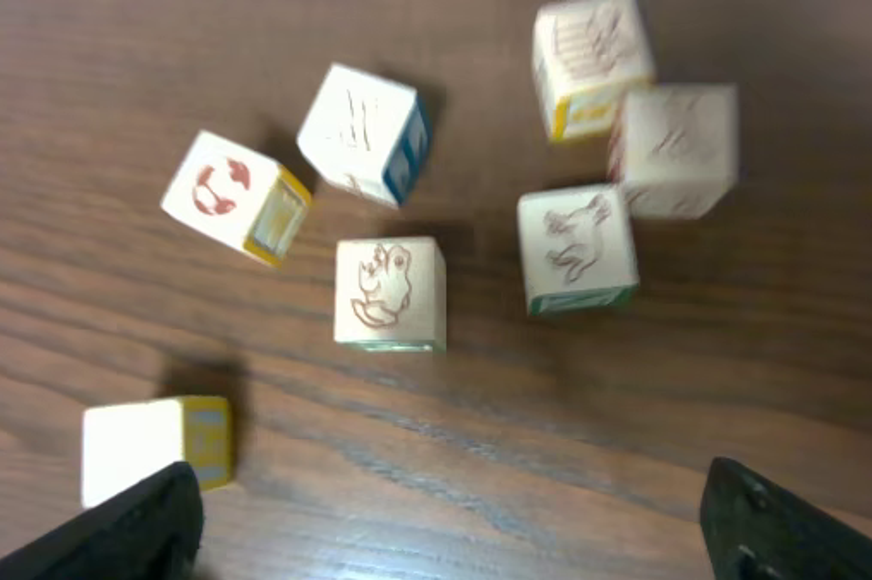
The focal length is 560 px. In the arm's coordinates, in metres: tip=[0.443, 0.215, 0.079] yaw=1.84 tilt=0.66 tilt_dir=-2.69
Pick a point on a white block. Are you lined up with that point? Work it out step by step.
White block: at (574, 222)
Where the gripper would land if it went straight down: (480, 472)
Offset right in the image ≈ 0.030 m
Offset up in the image ≈ 0.071 m
Image right, in the arm's axes = (cos(yaw), sin(yaw)) = (cos(1.84), sin(1.84)) = (-0.266, 0.964)
Image up, in the arm's axes = (-sin(yaw), cos(yaw)) = (-0.964, -0.266)
Move = offset right × image right + offset up × image up = 0.030 × (-0.266, 0.964) + 0.071 × (-0.964, -0.266) = (-0.076, 0.010) m
New position = tip + move = (0.443, 0.215) + (-0.076, 0.010) = (0.367, 0.225) m
Length of the move = √((-0.076)² + 0.010²) = 0.077 m
Lined up (within 0.02 m)? 0.077 ≥ 0.02, so no
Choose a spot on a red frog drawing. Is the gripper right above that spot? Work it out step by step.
Red frog drawing: at (380, 308)
Where the gripper would land if it went straight down: (480, 472)
Offset right in the image ≈ -0.026 m
Offset up in the image ≈ 0.048 m
Image right, in the arm's axes = (cos(yaw), sin(yaw)) = (cos(1.84), sin(1.84)) = (-0.266, 0.964)
Image up, in the arm's axes = (-sin(yaw), cos(yaw)) = (-0.964, -0.266)
Move = offset right × image right + offset up × image up = -0.026 × (-0.266, 0.964) + 0.048 × (-0.964, -0.266) = (-0.039, -0.038) m
New position = tip + move = (0.443, 0.215) + (-0.039, -0.038) = (0.404, 0.177) m
Length of the move = √((-0.039)² + (-0.038)²) = 0.054 m
Lined up (within 0.02 m)? 0.054 ≥ 0.02, so no
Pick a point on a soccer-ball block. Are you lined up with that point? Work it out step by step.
Soccer-ball block: at (364, 136)
Where the gripper would land if it went straight down: (480, 472)
Offset right in the image ≈ -0.032 m
Offset up in the image ≈ 0.101 m
Image right, in the arm's axes = (cos(yaw), sin(yaw)) = (cos(1.84), sin(1.84)) = (-0.266, 0.964)
Image up, in the arm's axes = (-sin(yaw), cos(yaw)) = (-0.964, -0.266)
Move = offset right × image right + offset up × image up = -0.032 × (-0.266, 0.964) + 0.101 × (-0.964, -0.266) = (-0.089, -0.058) m
New position = tip + move = (0.443, 0.215) + (-0.089, -0.058) = (0.354, 0.157) m
Length of the move = √((-0.089)² + (-0.058)²) = 0.106 m
Lined up (within 0.02 m)? 0.106 ≥ 0.02, so no
